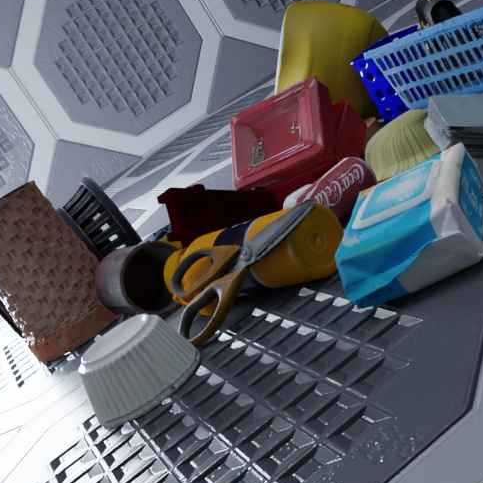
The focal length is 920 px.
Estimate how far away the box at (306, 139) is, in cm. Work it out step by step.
Edge pixels: (233, 183), (358, 112)
Real span across the view ≈ 19.5 cm
Span in the image = sqrt((358 - 233)^2 + (183 - 112)^2) = 144 px
Depth = focal length * real span / span in the image = 920 * 19.5 / 144 = 124.6 cm
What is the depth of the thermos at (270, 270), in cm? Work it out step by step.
Edge pixels: (163, 278), (342, 232)
Real span across the view ≈ 19.3 cm
Span in the image = sqrt((342 - 163)^2 + (278 - 232)^2) = 185 px
Depth = focal length * real span / span in the image = 920 * 19.3 / 185 = 96.0 cm
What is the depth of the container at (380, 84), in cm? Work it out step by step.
Edge pixels: (389, 34), (389, 122)
Real span across the view ≈ 12.4 cm
Span in the image = 122 - 34 = 88 px
Depth = focal length * real span / span in the image = 920 * 12.4 / 88 = 129.6 cm
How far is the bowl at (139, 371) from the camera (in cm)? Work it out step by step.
Edge pixels: (95, 415), (196, 347)
Real span across the view ≈ 11.7 cm
Span in the image = sqrt((196 - 95)^2 + (415 - 347)^2) = 122 px
Depth = focal length * real span / span in the image = 920 * 11.7 / 122 = 88.2 cm
